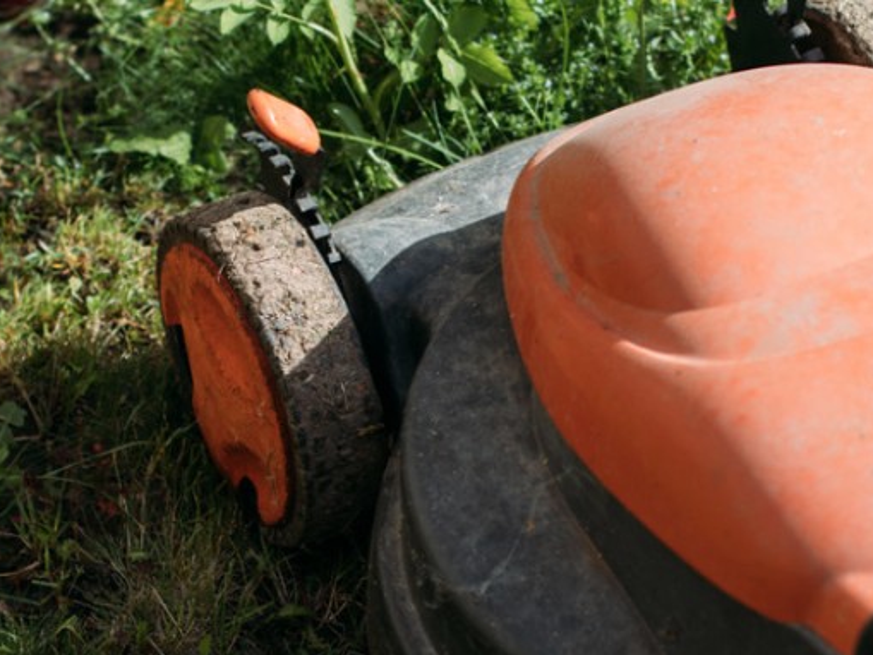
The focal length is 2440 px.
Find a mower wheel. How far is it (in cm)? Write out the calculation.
Pixel: (271, 364)
Edge pixels: (210, 206), (333, 532)
Apparent size = √((333 - 210)² + (532 - 206)²) = 348 px
Physical size ≈ 16.0 cm
Depth = focal length · physical size / apparent size = 2440 · 16.0 / 348 = 112.2 cm
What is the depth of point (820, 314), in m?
0.94
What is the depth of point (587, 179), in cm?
100.2
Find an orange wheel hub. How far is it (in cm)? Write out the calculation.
Pixel: (228, 378)
Edge pixels: (180, 244), (276, 522)
Apparent size = √((276 - 180)² + (522 - 244)²) = 294 px
Physical size ≈ 14.0 cm
Depth = focal length · physical size / apparent size = 2440 · 14.0 / 294 = 116.2 cm
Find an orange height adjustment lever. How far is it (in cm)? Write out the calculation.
Pixel: (285, 148)
Edge pixels: (261, 90), (306, 203)
Apparent size = √((306 - 261)² + (203 - 90)²) = 122 px
Physical size ≈ 5.7 cm
Depth = focal length · physical size / apparent size = 2440 · 5.7 / 122 = 114.0 cm
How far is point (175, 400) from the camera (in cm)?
129.6
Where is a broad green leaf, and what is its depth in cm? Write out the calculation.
Pixel: (158, 146)
Edge pixels: (110, 144), (189, 148)
Apparent size = √((189 - 110)² + (148 - 144)²) = 79 px
Physical size ≈ 4.6 cm
Depth = focal length · physical size / apparent size = 2440 · 4.6 / 79 = 142.1 cm
